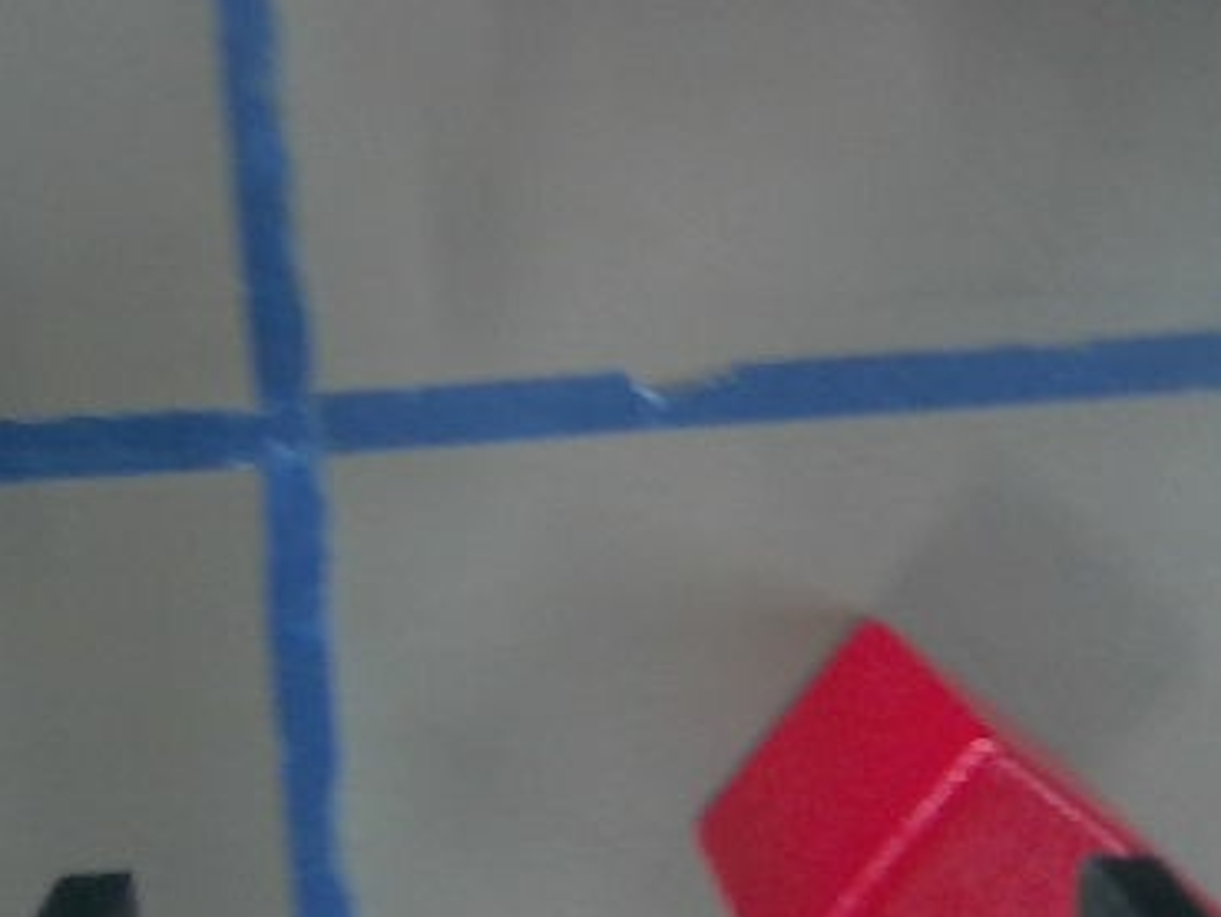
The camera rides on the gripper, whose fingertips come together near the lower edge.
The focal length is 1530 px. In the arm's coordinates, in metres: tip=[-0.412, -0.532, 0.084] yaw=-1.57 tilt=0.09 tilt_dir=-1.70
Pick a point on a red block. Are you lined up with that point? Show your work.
Red block: at (898, 849)
Going straight down, the gripper lands at: (509, 639)
Error right in the picture ≈ 0.048 m
Error up in the picture ≈ -0.017 m
Picture right, in the arm's axes = (cos(yaw), sin(yaw)) = (cos(-1.57), sin(-1.57)) = (0.001, -1.000)
Picture up, in the arm's axes = (-sin(yaw), cos(yaw)) = (1.000, 0.001)
Move = error right × picture right + error up × picture up = 0.048 × (0.001, -1.000) + (-0.017) × (1.000, 0.001) = (-0.017, -0.048) m
Target = tip + move = (-0.412, -0.532) + (-0.017, -0.048) = (-0.429, -0.580) m
Length of the move = √((-0.017)² + (-0.048)²) = 0.051 m
Lined up (within 0.02 m)? 0.051 ≥ 0.02, so no
